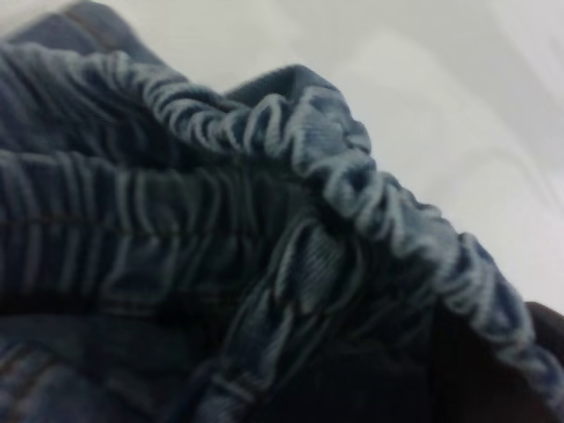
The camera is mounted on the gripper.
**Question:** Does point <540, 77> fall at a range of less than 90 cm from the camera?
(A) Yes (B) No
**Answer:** (A) Yes

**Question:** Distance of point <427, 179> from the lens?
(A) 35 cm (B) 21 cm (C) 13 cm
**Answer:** (A) 35 cm

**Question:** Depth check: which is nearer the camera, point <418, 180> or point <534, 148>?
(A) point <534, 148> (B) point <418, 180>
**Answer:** (B) point <418, 180>

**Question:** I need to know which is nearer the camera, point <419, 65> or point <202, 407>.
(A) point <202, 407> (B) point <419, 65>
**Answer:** (A) point <202, 407>

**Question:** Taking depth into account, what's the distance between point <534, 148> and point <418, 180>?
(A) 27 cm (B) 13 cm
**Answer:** (B) 13 cm

